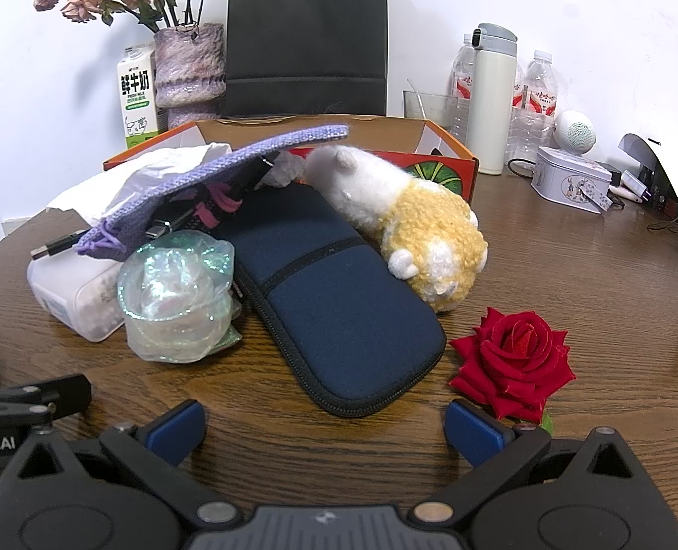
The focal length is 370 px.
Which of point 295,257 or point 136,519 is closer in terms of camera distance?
point 136,519

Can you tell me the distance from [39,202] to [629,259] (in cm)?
130.4

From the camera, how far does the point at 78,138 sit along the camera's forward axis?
69.8 centimetres

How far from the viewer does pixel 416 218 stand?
190 mm

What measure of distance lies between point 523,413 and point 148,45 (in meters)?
0.76

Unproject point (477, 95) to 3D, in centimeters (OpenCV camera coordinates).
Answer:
(19.7, -26.1, 45.8)

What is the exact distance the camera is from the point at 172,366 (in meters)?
0.17

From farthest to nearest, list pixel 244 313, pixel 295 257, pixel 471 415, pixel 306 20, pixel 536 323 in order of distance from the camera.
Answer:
1. pixel 306 20
2. pixel 244 313
3. pixel 295 257
4. pixel 536 323
5. pixel 471 415

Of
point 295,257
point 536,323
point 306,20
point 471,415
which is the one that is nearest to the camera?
point 471,415

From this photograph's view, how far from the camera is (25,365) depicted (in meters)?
0.16

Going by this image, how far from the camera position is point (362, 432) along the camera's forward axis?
14.3 cm

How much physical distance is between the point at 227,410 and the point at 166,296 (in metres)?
0.06

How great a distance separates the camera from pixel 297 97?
1.709ft

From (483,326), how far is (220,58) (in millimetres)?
599

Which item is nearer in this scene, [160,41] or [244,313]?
[244,313]

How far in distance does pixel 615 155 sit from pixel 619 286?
490 millimetres

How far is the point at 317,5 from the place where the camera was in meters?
0.44

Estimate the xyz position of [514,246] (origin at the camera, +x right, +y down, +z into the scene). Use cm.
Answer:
(15.4, -2.8, 30.0)

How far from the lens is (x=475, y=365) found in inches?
6.03

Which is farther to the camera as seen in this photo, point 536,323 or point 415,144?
point 415,144

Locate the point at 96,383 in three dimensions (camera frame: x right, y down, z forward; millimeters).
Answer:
(-127, 54, 157)

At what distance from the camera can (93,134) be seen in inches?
27.25

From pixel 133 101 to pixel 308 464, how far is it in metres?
0.68
